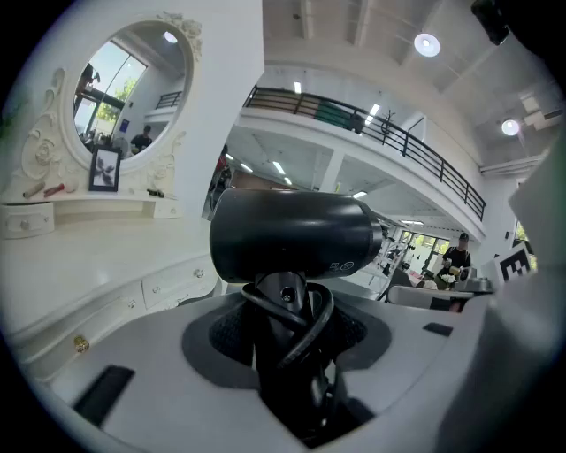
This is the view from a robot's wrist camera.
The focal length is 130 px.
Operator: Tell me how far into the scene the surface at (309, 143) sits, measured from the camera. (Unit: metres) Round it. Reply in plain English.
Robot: The surface at (309, 143) is at a depth of 2.5 meters.
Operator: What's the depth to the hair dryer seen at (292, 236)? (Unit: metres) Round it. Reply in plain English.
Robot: The camera sees the hair dryer seen at (292, 236) at a depth of 0.1 meters.
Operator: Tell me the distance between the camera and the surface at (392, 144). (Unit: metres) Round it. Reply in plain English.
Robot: Measured from the camera, the surface at (392, 144) is 2.3 meters away.
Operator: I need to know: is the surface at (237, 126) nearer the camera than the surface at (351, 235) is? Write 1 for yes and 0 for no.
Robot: 0
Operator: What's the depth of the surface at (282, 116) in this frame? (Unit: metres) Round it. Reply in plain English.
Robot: The surface at (282, 116) sits 2.3 meters from the camera.
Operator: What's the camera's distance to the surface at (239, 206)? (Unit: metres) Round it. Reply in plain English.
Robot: The surface at (239, 206) has a depth from the camera of 0.1 meters.
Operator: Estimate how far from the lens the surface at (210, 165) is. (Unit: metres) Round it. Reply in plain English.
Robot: The surface at (210, 165) sits 0.8 meters from the camera.
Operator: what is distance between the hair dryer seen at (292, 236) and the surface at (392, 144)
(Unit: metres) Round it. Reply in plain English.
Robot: Straight-line distance, the hair dryer seen at (292, 236) to the surface at (392, 144): 3.8 meters.
